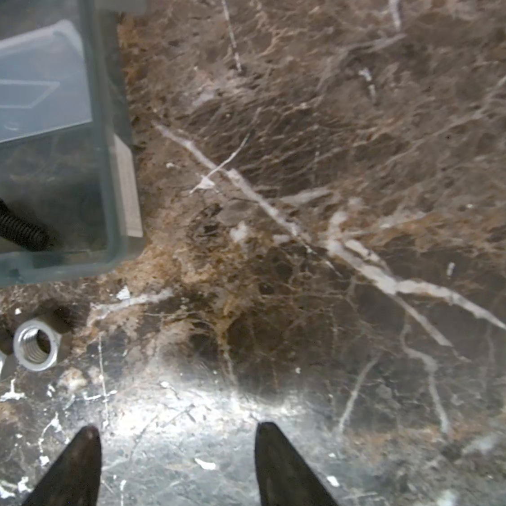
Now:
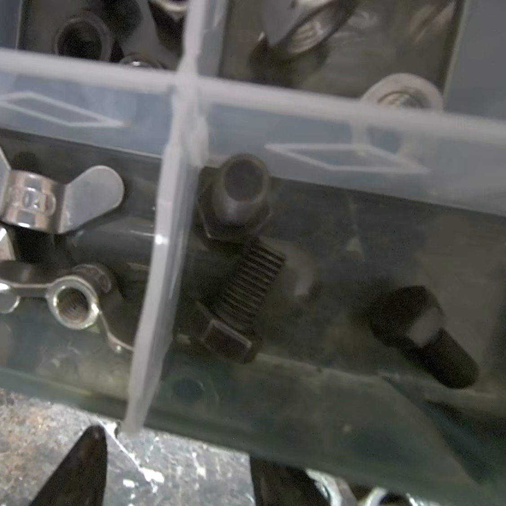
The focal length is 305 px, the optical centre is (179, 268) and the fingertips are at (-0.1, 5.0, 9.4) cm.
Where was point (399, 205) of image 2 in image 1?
out of view
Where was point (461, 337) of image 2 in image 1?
[45, 218]
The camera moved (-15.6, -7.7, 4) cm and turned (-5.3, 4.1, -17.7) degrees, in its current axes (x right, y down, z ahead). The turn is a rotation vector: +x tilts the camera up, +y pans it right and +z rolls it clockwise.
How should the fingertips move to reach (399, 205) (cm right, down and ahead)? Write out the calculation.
Match in image 1: out of view, so can't triangulate
Depth ≈ 10.2 cm
Right of the camera = (x - centre x) × depth / focal length = (399 - 179) × 10.2 / 305 = 7.4 cm
Down from the camera = (y - centre y) × depth / focal length = (205 - 268) × 10.2 / 305 = -2.1 cm
Offset = (right, down, depth) - fingertips = (7.4, -2.1, 10.2) - (-0.1, 5.0, 9.4) = (7.5, -7.1, 0.8) cm
Between the fingers? no
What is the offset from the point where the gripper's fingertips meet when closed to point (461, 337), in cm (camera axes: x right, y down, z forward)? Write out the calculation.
Match in image 1: (45, 218)
Lens distortion: small
Without the rotation = (45, 218) rotated by (5.3, -4.1, 17.7) degrees = (42, 142)
Shift in x = 42 - 461 = -419 px
Pixels from centre = 42 - 179 = -137 px
Depth = (focal length × move right - pixels from centre × move ahead) / shift = (305 × (-15.6) - (-137) × 4) / (-419) = (-4758 - (-548)) / (-419) = -4210 / (-419) = 10.0 cm
Right of the camera ≈ 9.3 cm
Down from the camera ≈ 2.1 cm
Offset = (right, down, depth) - fingertips = (9.3, 2.1, 10.0) - (-0.1, 5.0, 9.4) = (9.4, -2.9, 0.6) cm
Between the fingers? no
